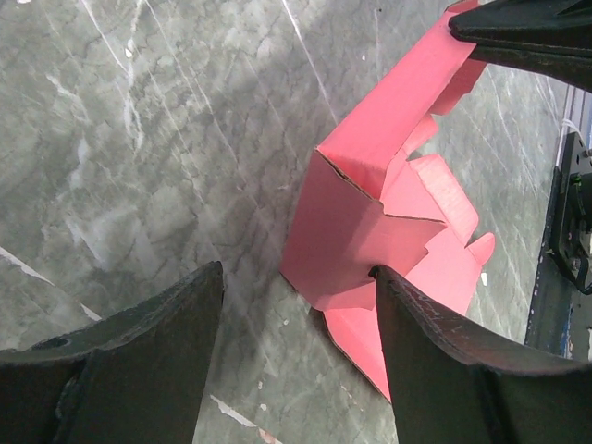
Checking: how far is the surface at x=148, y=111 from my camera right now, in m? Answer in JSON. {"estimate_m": 0.162}
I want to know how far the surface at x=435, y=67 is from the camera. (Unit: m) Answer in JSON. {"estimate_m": 0.153}
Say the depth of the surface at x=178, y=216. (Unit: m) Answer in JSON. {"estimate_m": 0.161}
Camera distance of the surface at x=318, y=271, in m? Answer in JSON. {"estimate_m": 0.159}
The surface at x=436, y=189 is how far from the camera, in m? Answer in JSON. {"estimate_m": 0.257}
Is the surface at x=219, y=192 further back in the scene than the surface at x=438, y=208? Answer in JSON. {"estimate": false}
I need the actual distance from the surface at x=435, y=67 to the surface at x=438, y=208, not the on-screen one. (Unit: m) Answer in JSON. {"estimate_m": 0.122}
